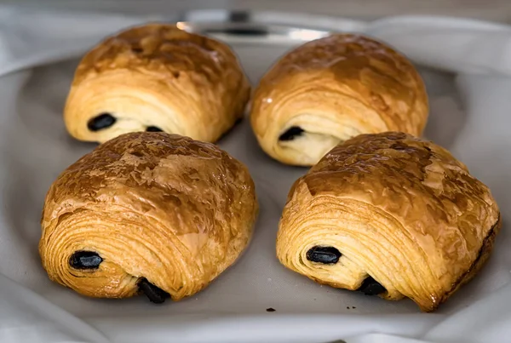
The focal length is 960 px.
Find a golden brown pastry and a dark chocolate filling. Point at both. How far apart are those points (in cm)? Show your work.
Golden brown pastry: pixel (389, 220), depth ≈ 37.9 cm
Dark chocolate filling: pixel (324, 254), depth ≈ 39.5 cm
Difference in the image plane ≈ 2.9 cm
Depth difference = 39.5 − 37.9 = 1.6 cm
Distance = √(difference in the image plane² + depth difference²) = √(2.9² + 1.6²) = 3.3 cm
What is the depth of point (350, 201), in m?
0.385
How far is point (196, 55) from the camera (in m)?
0.495
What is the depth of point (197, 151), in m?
0.423
